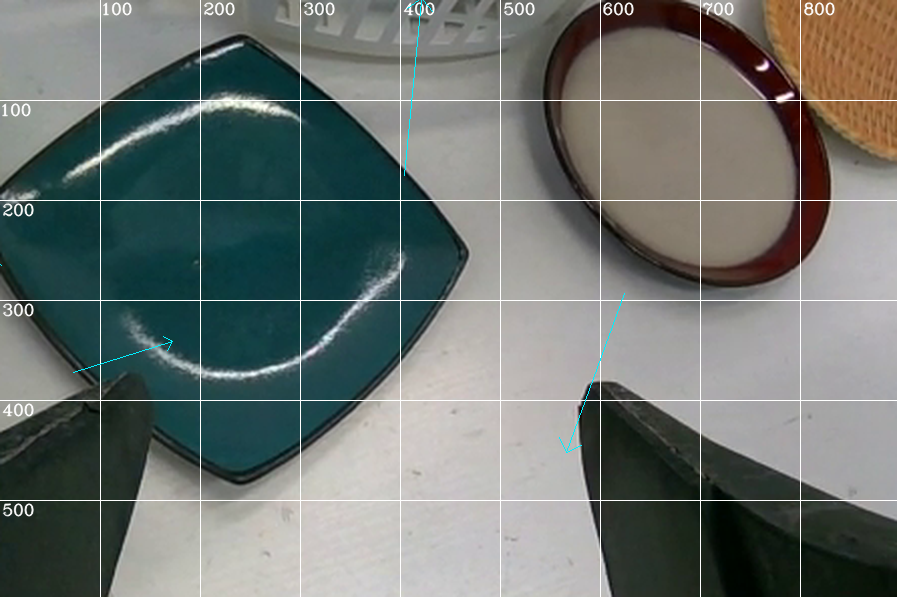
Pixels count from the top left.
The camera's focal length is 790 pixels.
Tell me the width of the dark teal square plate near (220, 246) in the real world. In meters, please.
Approximately 0.185 m
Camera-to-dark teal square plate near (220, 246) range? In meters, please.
Approximately 0.372 m
